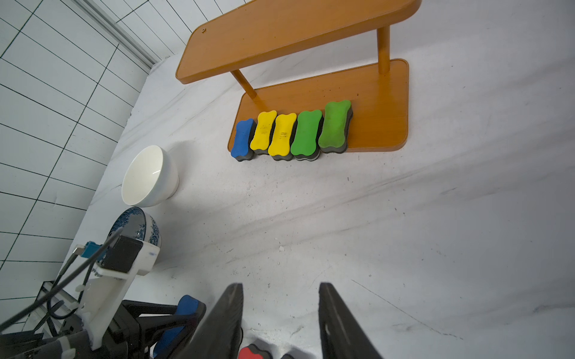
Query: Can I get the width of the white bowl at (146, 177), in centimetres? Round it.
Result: 12
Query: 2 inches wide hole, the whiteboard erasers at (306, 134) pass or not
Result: Yes.
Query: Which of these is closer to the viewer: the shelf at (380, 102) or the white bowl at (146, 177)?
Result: shelf
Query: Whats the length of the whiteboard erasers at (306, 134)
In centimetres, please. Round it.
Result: 7
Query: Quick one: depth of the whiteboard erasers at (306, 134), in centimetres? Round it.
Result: 30
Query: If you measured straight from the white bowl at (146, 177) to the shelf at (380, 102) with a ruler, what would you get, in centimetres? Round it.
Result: 46
